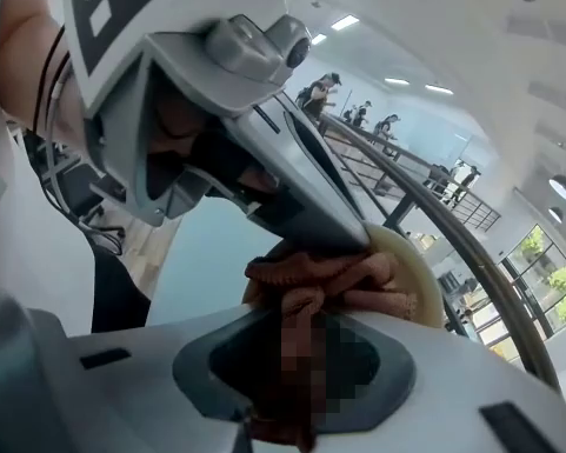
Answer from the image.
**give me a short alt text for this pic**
gripper holding a reddish-brown cloth in a bright workspace

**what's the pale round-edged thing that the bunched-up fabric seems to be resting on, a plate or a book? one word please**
plate

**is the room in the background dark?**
no, it's brightly lit

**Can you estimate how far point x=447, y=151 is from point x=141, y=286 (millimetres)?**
Approximately 6664 millimetres.

